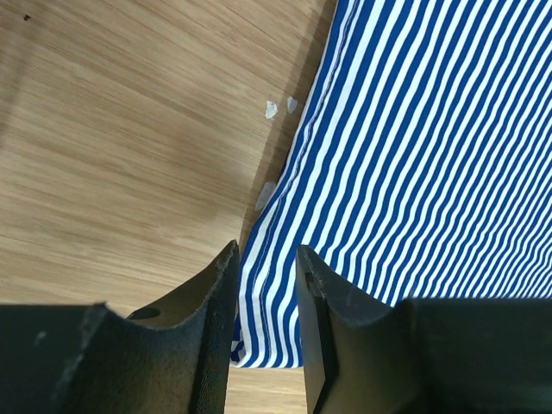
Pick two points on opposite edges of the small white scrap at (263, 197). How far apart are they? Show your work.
Physical size ≈ 1.6 cm
Opposite edges: (257, 210), (271, 182)
Size in pixels = sqrt((271 - 257)^2 + (210 - 182)^2) = 31 px
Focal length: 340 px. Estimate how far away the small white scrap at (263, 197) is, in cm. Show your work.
Distance from the camera = focal length * physical size / size in pixels = 340 * 1.6 / 31 = 17.5 cm
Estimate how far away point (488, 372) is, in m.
0.03
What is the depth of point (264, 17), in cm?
14.0
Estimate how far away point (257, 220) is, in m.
0.17
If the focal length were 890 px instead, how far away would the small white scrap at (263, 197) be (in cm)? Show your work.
Distance from the camera = focal length * physical size / size in pixels = 890 * 1.6 / 31 = 45.9 cm
